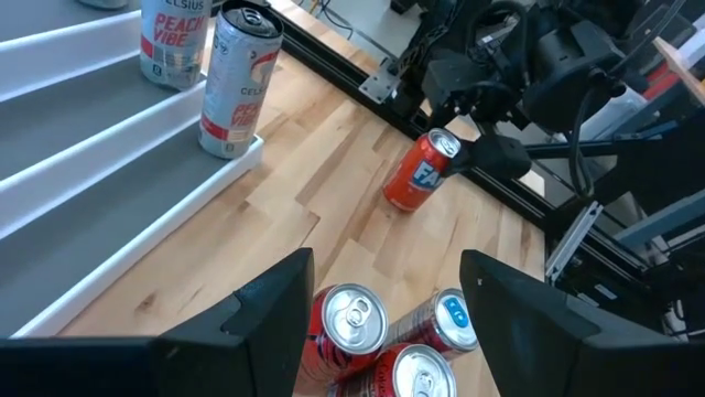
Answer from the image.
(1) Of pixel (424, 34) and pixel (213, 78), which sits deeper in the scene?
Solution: Pixel (424, 34)
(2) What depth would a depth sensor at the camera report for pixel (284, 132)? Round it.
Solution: 0.53 meters
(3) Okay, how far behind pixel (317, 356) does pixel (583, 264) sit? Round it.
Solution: 0.43 meters
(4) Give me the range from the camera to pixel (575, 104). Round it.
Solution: 0.30 meters
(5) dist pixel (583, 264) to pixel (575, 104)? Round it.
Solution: 0.50 meters
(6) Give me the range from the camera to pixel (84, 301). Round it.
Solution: 0.28 meters
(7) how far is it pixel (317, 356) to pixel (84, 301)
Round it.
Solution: 0.19 meters
